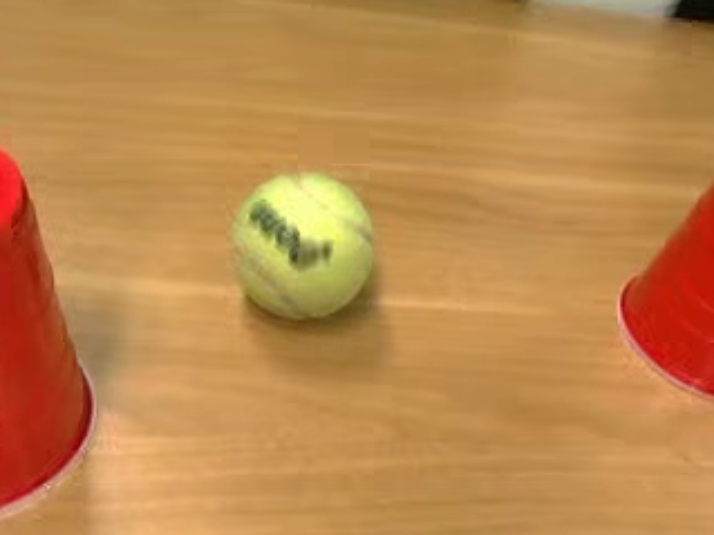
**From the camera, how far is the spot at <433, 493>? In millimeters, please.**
349 mm.

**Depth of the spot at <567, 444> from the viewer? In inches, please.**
14.9 in.

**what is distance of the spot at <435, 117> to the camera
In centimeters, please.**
55.0 cm.

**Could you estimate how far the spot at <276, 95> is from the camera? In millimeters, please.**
536 mm.

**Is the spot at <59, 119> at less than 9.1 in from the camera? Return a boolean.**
False

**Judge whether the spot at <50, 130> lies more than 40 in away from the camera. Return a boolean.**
False

